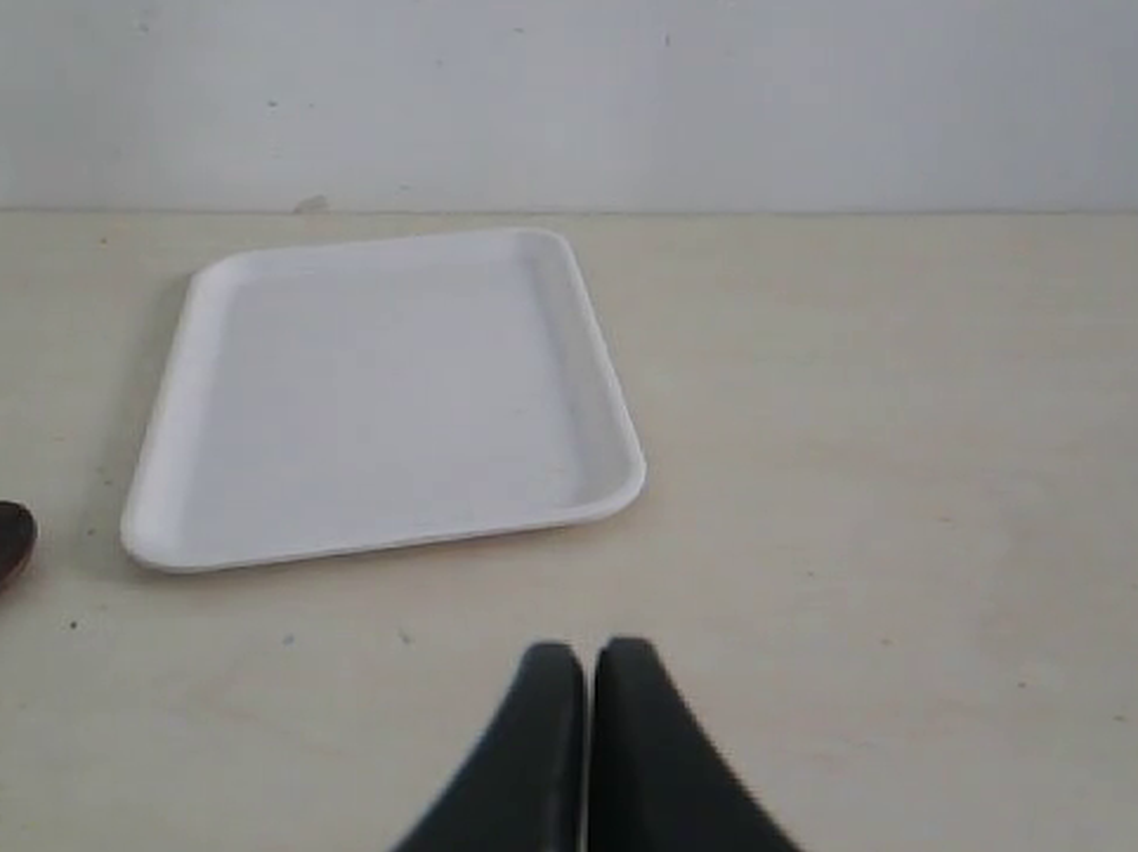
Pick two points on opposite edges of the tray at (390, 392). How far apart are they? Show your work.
Actual size: about 19.6 cm
Opposite edges: (152, 421), (611, 363)
Apparent size = sqrt((611 - 152)^2 + (421 - 363)^2) = 463 px
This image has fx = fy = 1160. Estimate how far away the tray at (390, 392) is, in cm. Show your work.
Depth = focal length * actual size / apparent size = 1160 * 19.6 / 463 = 49.1 cm
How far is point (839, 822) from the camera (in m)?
0.327
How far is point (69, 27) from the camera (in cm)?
63.8
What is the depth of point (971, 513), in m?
0.440
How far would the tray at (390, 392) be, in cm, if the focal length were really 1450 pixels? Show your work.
Depth = focal length * actual size / apparent size = 1450 * 19.6 / 463 = 61.4 cm
